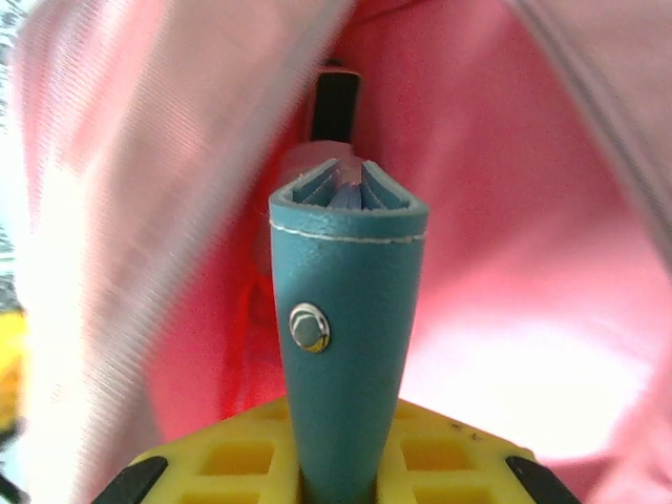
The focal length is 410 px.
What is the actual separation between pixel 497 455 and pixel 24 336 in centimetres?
22.2

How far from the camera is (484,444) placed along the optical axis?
0.219 ft

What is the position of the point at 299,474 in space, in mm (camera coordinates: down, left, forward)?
(33, 6, 61)

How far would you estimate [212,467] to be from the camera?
0.217ft

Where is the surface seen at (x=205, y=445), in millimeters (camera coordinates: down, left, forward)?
(32, 22, 67)

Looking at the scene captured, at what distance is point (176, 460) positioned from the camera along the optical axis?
0.206 feet

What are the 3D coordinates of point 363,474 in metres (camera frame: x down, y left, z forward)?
(0.033, -0.004, 0.061)

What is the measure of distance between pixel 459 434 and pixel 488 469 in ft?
0.034

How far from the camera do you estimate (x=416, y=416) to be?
7.7cm

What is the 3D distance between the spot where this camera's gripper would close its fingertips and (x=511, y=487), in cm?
4.4

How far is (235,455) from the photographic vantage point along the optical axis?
0.231ft

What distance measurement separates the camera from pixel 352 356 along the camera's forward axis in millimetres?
51

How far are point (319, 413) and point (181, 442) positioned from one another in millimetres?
29

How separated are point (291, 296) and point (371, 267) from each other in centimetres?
1.1

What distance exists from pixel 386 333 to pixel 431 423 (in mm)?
31

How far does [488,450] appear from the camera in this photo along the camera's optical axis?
65 millimetres

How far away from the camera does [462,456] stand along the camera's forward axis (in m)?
0.068

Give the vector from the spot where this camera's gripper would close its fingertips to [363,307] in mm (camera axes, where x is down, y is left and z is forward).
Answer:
(-29, -2, -44)

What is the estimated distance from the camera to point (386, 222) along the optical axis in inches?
1.83
